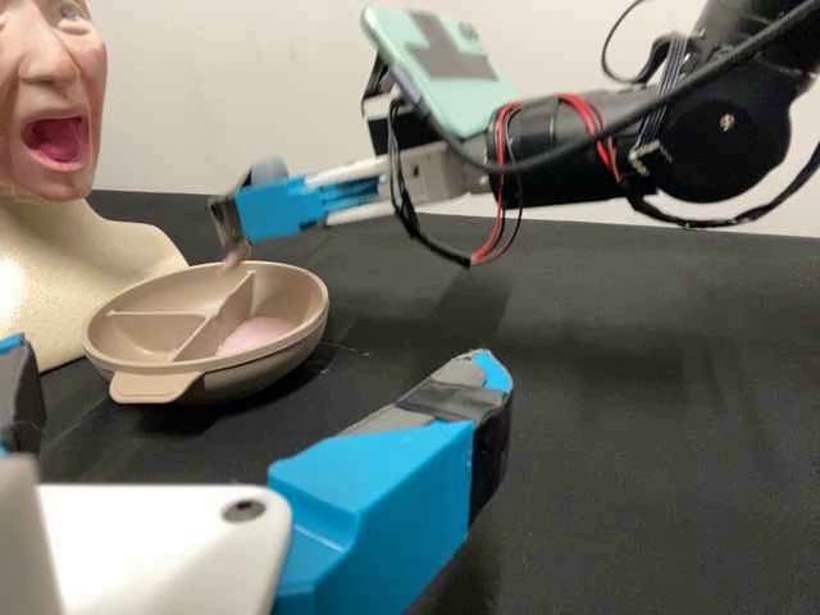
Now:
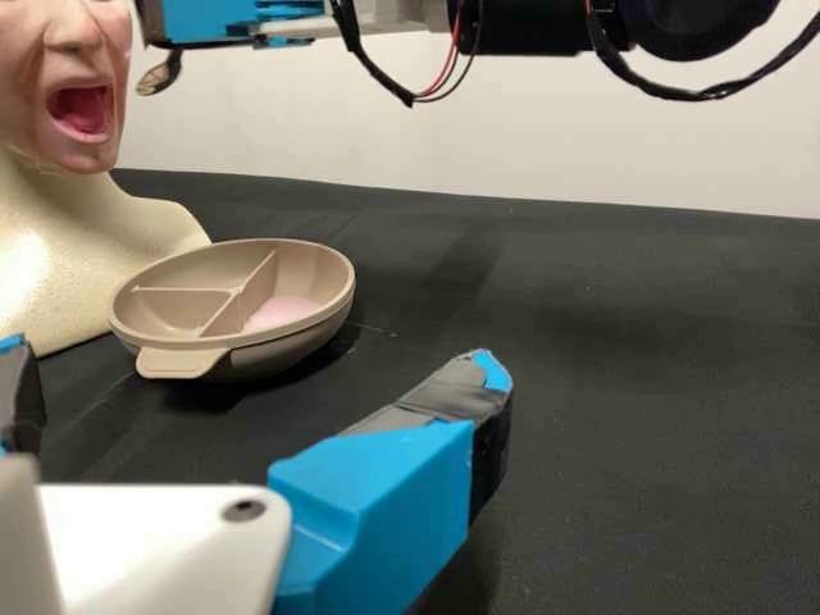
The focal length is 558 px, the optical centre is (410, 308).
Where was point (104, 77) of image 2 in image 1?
[79, 108]
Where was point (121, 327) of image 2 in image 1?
[94, 352]
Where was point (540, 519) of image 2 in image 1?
[505, 532]
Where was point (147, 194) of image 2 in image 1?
[123, 218]
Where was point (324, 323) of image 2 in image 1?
[299, 344]
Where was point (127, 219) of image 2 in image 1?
[103, 244]
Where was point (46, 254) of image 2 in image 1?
[22, 280]
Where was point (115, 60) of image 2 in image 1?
[90, 92]
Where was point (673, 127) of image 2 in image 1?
hidden
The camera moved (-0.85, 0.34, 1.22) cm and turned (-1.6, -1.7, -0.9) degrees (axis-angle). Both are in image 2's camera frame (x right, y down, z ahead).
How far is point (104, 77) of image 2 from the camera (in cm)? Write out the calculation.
Match in image 1: (79, 108)
Lens distortion: small
Without the rotation = (79, 108) rotated by (1.6, 1.7, 0.9) degrees = (101, 89)
Shift in y = 89 - 77 = 12 px
Pixels from centre = 89 - 308 = -219 px
Depth = (focal length · move down - pixels from centre · move ahead) / shift = (558 · 0.34 - (-219) · 1.22) / 12 = (189.72 - (-267.18)) / 12 = 456.9 / 12 = 38.1 cm
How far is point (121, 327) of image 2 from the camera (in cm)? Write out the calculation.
Match in image 1: (94, 352)
Lens distortion: small
Without the rotation = (94, 352) rotated by (1.6, 1.7, 0.9) degrees = (115, 331)
Shift in x = 115 - 121 = -6 px, too small to triangulate
Depth ≈ 36.8 cm
